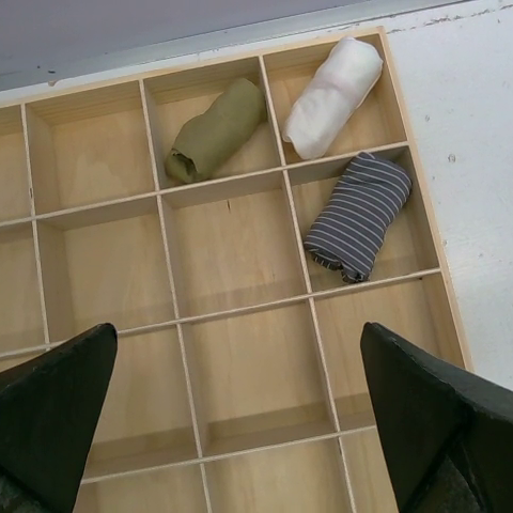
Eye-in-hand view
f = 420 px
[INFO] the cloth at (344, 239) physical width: 5 centimeters
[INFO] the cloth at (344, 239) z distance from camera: 34 centimeters
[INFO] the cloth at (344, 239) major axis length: 10 centimeters
